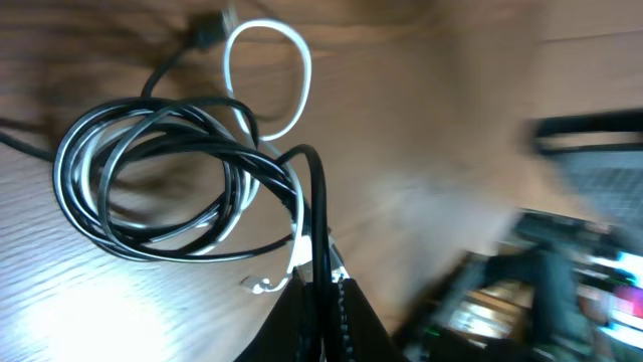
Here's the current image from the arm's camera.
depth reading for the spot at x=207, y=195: 228 millimeters
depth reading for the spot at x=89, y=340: 192 millimeters
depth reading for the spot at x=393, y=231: 408 millimeters
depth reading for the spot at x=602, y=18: 616 millimeters
